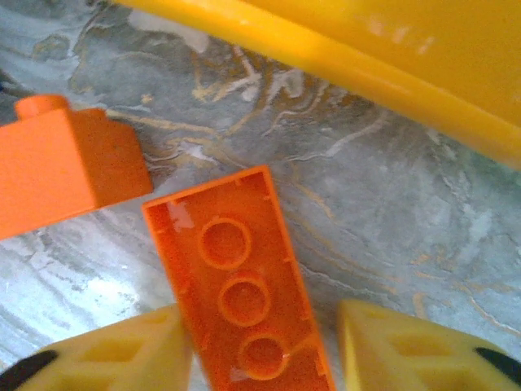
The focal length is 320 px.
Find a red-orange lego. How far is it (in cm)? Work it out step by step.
Position in the image: (220, 232)
Opposite edges: (182, 313), (300, 276)
Size in pixels = √((300 − 182)² + (313 − 276)²) = 124 px
True size ≈ 3.2 cm
Distance from the camera = focal length × true size ÷ size in pixels = 320 × 3.2 ÷ 124 = 8.3 cm
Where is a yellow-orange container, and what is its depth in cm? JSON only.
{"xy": [438, 61], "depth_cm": 5.0}
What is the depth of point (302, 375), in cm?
9.3
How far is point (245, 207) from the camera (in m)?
0.084
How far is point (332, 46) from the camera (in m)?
0.052
